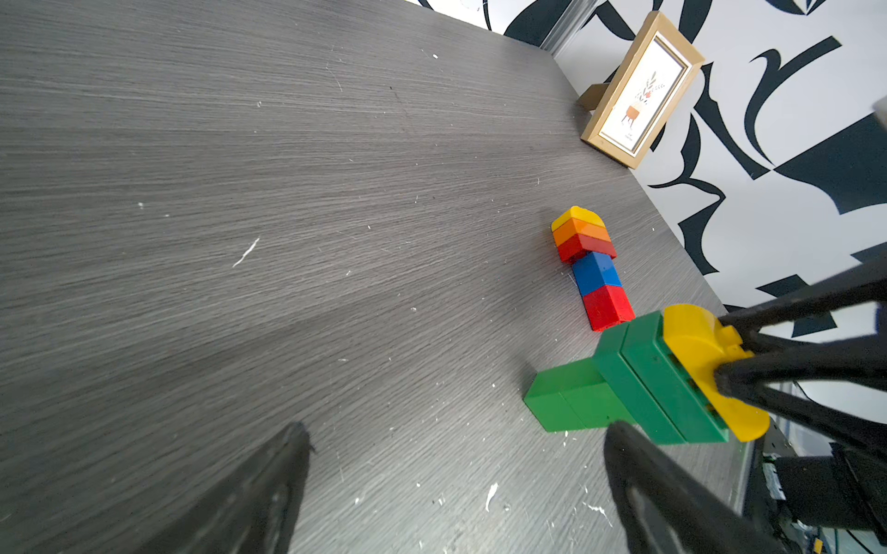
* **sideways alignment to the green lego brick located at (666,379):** right 115mm
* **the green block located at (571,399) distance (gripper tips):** 146mm
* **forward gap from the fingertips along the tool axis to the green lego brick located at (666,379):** 60mm
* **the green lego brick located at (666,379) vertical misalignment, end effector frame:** down 38mm
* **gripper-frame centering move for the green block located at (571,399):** right 81mm, then down 83mm
